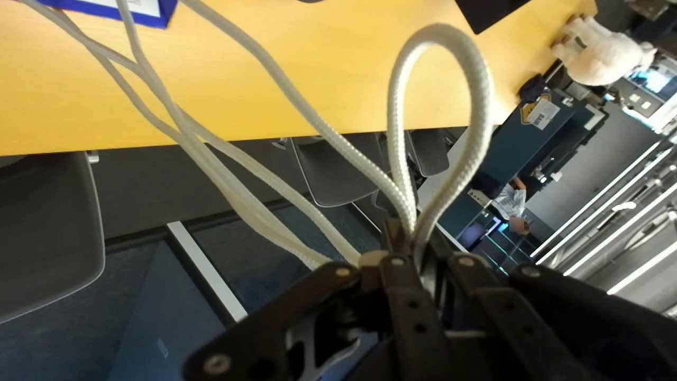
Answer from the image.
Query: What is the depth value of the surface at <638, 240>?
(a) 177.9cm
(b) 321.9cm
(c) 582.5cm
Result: c
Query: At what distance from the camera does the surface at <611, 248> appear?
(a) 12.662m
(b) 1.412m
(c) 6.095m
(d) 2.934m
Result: c
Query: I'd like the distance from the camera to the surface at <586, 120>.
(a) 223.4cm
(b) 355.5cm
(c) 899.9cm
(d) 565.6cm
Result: d
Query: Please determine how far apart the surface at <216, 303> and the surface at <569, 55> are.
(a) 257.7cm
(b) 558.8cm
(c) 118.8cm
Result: a
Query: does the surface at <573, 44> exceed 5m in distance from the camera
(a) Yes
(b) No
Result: b
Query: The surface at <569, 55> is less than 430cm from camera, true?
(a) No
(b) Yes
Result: b
